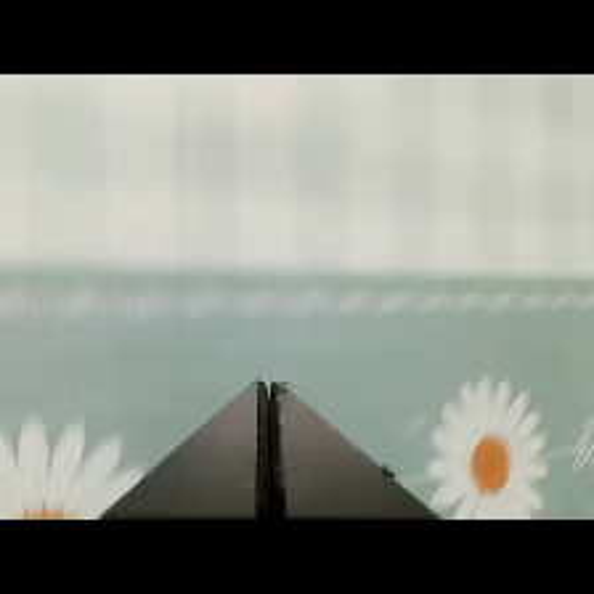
camera proximity the surface at (470,335) vs the surface at (120,242) - The surface at (120,242).
camera proximity the surface at (571,327) vs the surface at (118,338) - The surface at (118,338).
dist the surface at (560,422) to the surface at (571,327) - 0.077m.
depth of the surface at (489,131) - 0.480m.
Distance (the surface at (489,131), the surface at (518,112)) - 0.038m.
